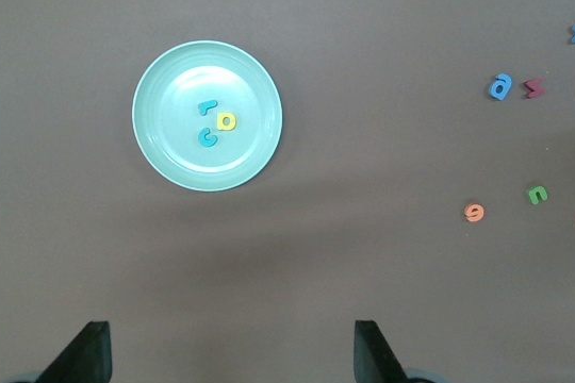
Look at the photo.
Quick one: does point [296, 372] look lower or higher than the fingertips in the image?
lower
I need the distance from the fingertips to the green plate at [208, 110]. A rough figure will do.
426 mm
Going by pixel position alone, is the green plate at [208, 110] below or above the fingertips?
above
